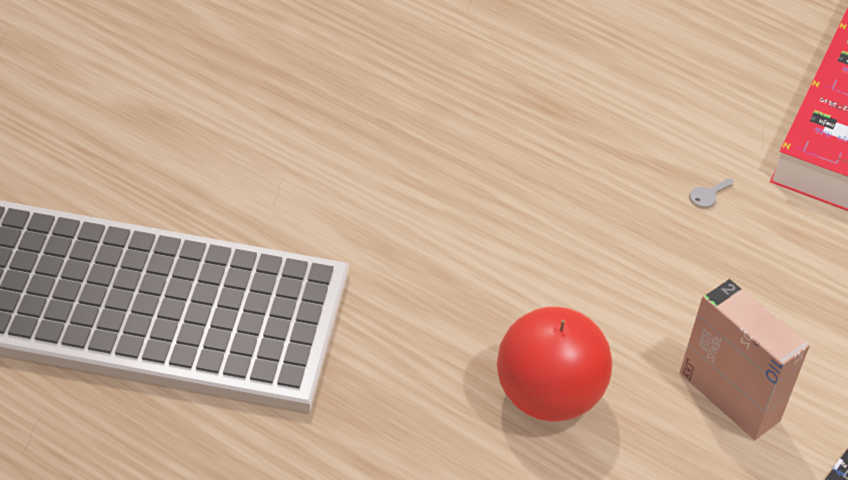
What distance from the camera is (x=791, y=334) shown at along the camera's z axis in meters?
1.120

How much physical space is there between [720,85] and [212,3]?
433 mm

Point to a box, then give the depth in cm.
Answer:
(743, 358), 113.4 cm

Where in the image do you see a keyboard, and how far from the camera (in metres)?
[165, 306], 1.189 metres

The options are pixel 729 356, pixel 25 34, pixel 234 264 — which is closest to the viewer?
pixel 729 356

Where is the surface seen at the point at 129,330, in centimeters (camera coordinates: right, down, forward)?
(-20.5, 6.3, 117.3)

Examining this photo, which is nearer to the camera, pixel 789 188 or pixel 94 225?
pixel 94 225

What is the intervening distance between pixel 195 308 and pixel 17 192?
0.617 ft

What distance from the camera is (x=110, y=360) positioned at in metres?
1.159

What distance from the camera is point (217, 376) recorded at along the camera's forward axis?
1156mm

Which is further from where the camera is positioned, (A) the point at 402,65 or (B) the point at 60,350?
(A) the point at 402,65

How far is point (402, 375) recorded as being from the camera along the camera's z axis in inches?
46.65

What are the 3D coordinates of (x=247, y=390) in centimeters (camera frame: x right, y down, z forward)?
(-12.0, 10.3, 115.1)

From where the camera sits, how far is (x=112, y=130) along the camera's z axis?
4.346ft

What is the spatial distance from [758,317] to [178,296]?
403 millimetres

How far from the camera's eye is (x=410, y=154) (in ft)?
4.363

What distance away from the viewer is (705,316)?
114.6 centimetres

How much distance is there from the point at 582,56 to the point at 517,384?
391 mm

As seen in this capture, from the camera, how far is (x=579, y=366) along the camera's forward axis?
1119mm
